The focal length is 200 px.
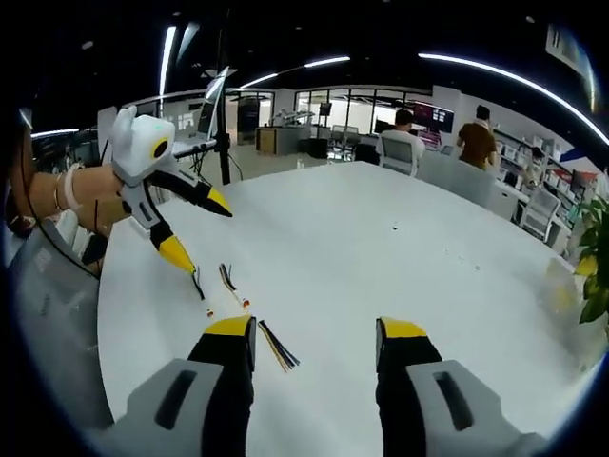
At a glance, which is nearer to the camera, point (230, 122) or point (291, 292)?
point (291, 292)

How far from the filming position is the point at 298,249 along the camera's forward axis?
0.339 meters

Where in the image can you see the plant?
(595, 257)

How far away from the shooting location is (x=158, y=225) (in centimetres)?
18.0

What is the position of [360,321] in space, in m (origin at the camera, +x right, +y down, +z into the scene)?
(0.059, 0.108, 0.221)

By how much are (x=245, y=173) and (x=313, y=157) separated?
2045 millimetres

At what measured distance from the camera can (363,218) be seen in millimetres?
454

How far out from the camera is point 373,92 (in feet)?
15.230

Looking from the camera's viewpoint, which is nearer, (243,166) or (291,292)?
(291,292)

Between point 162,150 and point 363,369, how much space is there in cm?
32.1

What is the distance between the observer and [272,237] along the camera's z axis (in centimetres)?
36.5

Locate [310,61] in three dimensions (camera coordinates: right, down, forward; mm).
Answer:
(-12, -4049, 3469)

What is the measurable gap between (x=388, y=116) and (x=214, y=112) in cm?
563.9

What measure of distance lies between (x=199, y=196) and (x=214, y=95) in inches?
18.60

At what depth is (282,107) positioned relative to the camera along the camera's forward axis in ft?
17.165

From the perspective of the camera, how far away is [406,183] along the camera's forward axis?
0.770m

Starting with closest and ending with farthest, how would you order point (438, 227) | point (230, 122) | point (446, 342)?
1. point (446, 342)
2. point (438, 227)
3. point (230, 122)

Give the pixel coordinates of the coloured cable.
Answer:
[278, 348]

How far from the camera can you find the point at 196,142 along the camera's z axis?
515mm
